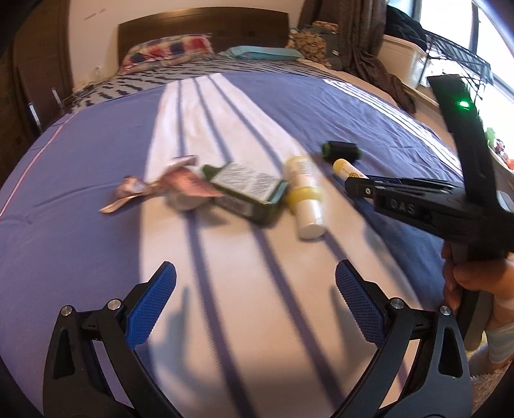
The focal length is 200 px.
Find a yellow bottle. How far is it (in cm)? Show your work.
Location: (304, 195)
Opposite edges: (285, 199), (321, 195)
Span in pixels = √((321 - 285)² + (199 - 195)²) = 36 px
Actual span ≈ 3.1 cm
Distance from the camera = focal length · actual span / span in pixels = 200 · 3.1 / 36 = 17.2 cm
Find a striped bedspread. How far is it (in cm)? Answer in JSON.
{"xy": [256, 332], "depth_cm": 10.7}
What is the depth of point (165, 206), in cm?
17.5
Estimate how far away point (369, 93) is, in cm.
71.8
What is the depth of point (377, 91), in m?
0.814
